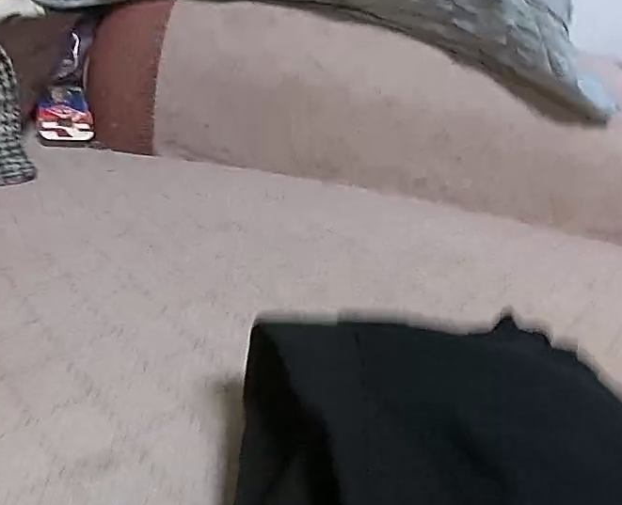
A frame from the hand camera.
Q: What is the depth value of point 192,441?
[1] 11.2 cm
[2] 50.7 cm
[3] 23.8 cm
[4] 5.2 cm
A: 3
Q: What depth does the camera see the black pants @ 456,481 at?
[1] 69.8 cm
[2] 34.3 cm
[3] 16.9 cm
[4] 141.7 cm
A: 3
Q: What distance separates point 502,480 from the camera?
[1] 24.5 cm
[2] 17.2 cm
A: 2
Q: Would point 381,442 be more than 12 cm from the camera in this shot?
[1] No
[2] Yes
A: 2
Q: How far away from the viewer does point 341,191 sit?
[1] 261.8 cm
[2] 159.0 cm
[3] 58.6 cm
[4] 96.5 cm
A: 3
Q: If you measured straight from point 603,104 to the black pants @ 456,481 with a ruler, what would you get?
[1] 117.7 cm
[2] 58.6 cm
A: 2
